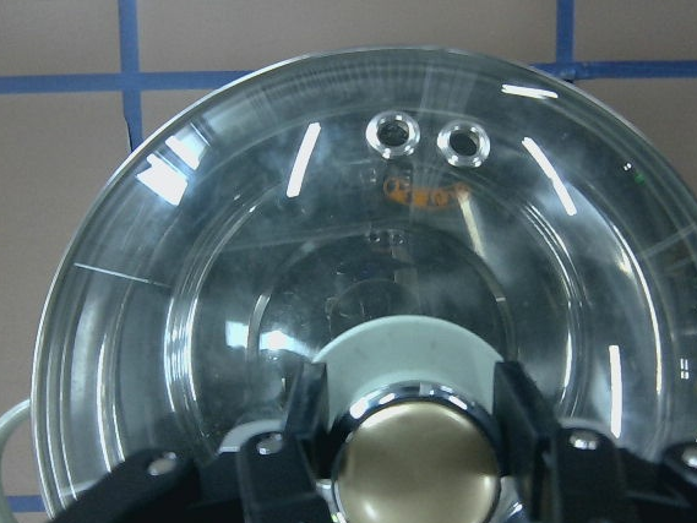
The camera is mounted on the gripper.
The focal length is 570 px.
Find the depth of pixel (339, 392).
142mm.

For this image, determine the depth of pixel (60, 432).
193mm.

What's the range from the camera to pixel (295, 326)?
201mm.

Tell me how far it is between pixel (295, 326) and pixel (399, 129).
76mm.

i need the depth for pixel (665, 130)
318mm.

